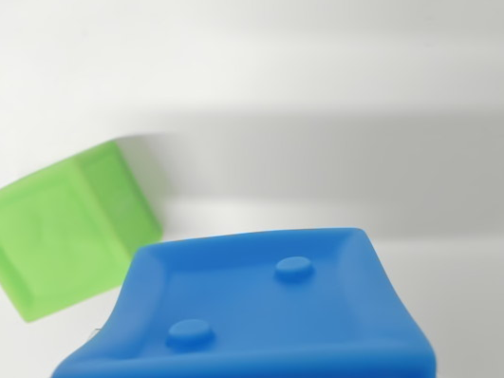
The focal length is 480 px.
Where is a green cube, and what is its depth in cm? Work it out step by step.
Position in the image: (59, 235)
Edges: (35, 172), (94, 294)
Size in the image = √((94 − 35)² + (294 − 172)²) = 136 px
Real size ≈ 5.5 cm
Distance = focal length × real size ÷ size in the image = 480 × 5.5 ÷ 136 = 19.4 cm
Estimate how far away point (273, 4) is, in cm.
21.7
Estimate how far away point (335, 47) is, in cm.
22.2
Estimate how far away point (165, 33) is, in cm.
22.1
